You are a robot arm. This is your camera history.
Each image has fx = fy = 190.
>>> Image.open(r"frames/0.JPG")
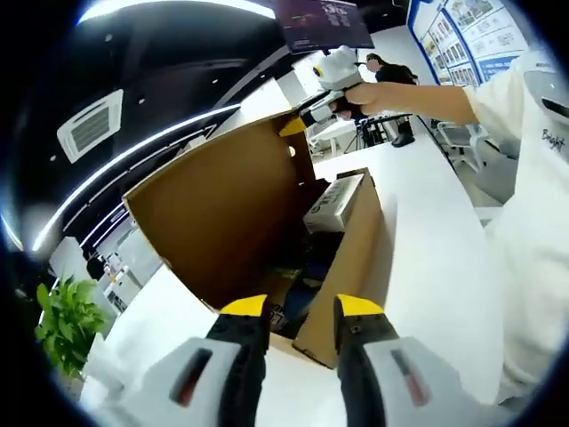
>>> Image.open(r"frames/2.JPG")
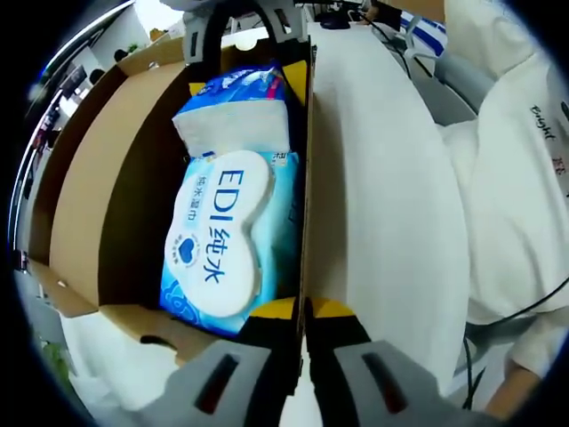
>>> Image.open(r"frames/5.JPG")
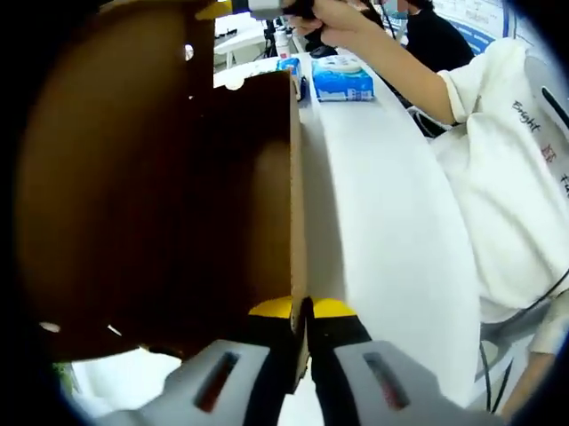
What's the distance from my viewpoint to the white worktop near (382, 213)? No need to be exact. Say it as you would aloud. Eighteen centimetres
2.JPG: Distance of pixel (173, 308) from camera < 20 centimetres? Yep
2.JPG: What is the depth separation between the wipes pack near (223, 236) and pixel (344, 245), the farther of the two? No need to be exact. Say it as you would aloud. Five centimetres
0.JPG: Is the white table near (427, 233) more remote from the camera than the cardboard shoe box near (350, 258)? Yep
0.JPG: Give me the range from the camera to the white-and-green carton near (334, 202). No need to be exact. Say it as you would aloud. Twenty-six centimetres
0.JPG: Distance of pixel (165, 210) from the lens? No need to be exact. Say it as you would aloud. Sixteen centimetres
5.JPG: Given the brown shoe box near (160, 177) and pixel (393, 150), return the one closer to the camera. The brown shoe box near (160, 177)
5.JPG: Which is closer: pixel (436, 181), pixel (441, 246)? Pixel (441, 246)
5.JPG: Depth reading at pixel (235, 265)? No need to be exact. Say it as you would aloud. Seventeen centimetres
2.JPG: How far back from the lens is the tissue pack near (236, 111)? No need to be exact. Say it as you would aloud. Eleven centimetres
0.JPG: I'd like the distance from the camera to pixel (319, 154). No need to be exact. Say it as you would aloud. Four hundred forty centimetres
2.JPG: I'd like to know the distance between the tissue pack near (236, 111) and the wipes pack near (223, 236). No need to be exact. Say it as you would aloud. Eight centimetres
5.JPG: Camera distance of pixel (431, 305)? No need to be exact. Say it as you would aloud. Thirteen centimetres
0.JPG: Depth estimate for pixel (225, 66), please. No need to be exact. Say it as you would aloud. Two hundred forty-nine centimetres
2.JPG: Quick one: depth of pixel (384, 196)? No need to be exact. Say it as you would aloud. Seventeen centimetres
